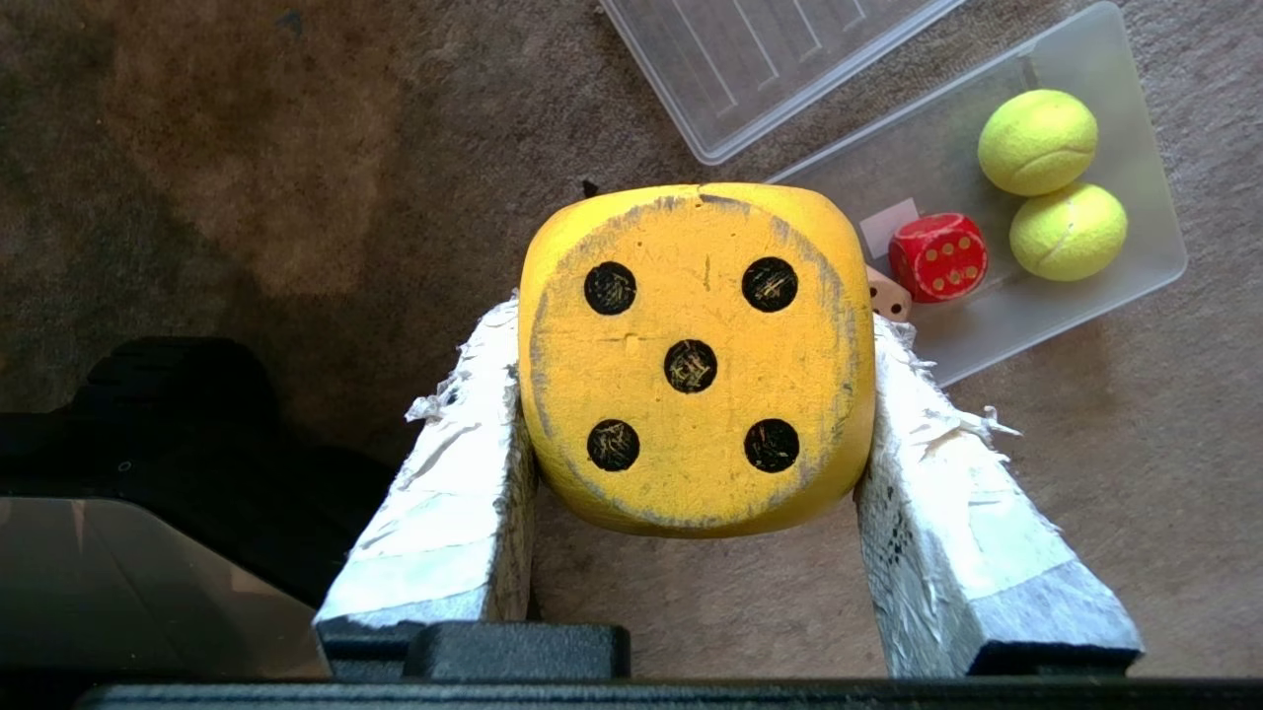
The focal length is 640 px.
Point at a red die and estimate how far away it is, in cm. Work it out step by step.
Pixel: (935, 245)
Endpoints: (926, 216), (950, 298)
Apparent size = √((950 − 926)² + (298 − 216)²) = 85 px
Physical size ≈ 5.8 cm
Depth = focal length × physical size / apparent size = 640 × 5.8 / 85 = 43.7 cm
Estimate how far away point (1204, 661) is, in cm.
59.5
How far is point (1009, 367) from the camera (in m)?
0.502
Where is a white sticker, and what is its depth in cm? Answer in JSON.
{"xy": [879, 228], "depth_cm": 46.0}
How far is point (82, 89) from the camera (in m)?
0.445
